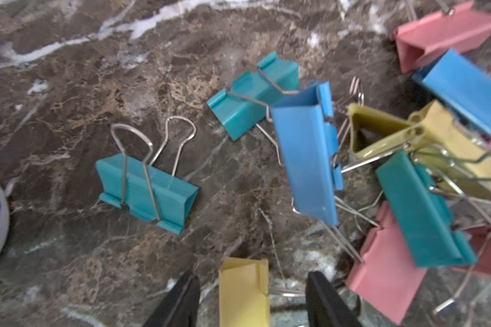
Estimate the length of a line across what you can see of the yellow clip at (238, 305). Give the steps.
Actual size ≈ 2.6 cm
Opposite edges: (219, 306), (269, 305)
Apparent size = √((269 − 219)² + (306 − 305)²) = 50 px
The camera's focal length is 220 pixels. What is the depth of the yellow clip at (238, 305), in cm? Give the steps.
Depth = focal length × actual size / apparent size = 220 × 2.6 / 50 = 11.4 cm
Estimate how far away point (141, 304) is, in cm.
12.7
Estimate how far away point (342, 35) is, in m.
0.14
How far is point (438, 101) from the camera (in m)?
0.12
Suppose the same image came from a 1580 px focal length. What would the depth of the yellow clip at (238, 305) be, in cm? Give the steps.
Depth = focal length × actual size / apparent size = 1580 × 2.6 / 50 = 82.2 cm
